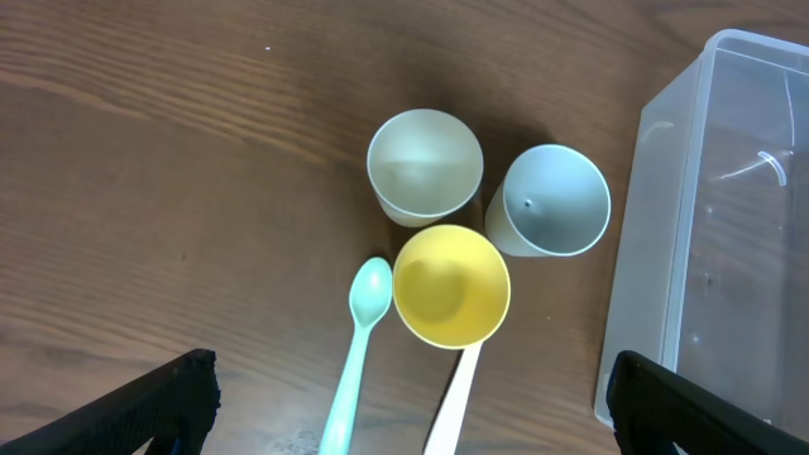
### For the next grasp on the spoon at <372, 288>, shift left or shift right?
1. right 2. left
2. left

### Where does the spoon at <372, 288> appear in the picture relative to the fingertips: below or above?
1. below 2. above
2. above

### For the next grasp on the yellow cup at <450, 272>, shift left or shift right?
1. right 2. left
1. right

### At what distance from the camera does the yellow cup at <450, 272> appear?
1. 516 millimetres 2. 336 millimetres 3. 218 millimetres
2. 336 millimetres

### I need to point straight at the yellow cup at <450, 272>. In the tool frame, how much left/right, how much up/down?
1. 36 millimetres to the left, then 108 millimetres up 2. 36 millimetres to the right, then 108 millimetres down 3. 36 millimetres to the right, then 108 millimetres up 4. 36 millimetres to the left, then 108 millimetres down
2. 36 millimetres to the right, then 108 millimetres down

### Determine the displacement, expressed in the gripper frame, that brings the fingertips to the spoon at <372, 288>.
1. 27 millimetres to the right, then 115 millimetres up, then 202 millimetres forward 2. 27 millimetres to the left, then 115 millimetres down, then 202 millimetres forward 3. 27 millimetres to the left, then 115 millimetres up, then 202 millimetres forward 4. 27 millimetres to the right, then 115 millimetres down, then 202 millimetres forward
2. 27 millimetres to the left, then 115 millimetres down, then 202 millimetres forward

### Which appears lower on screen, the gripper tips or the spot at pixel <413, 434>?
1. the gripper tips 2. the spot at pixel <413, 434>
2. the spot at pixel <413, 434>

